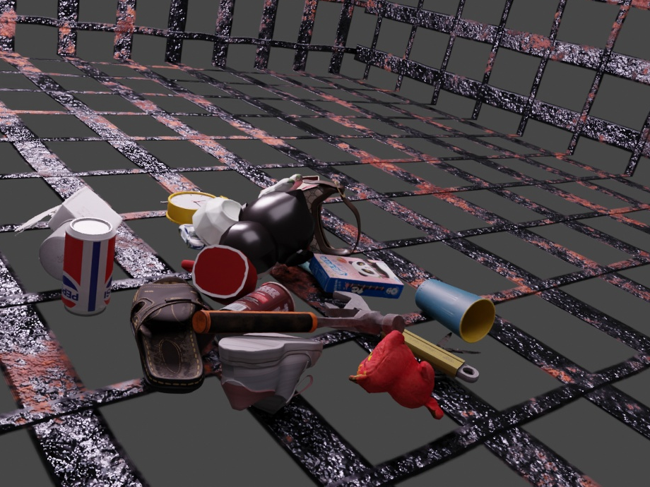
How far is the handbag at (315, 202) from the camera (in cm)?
122.7
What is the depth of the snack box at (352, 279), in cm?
117.4
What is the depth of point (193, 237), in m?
1.220
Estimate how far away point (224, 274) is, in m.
0.966
